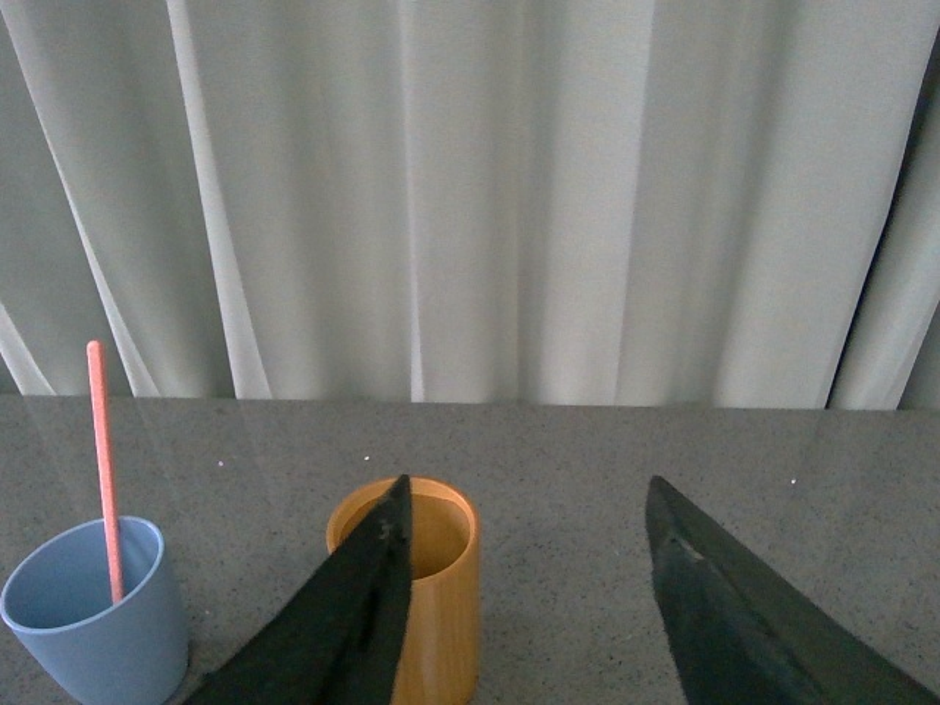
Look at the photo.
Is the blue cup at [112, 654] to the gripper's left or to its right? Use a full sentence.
To center on the blue cup at [112, 654], the arm must translate left.
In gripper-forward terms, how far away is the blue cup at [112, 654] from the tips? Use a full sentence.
Projected onto the approach axis, the distance from the fingertips to the blue cup at [112, 654] comes to 11.2 centimetres.
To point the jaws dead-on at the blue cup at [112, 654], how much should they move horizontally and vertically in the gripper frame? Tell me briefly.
It's 20.0 centimetres left and 22.1 centimetres down.
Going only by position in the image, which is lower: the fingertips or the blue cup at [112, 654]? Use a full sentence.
In the image, the blue cup at [112, 654] appears lower than the fingertips.
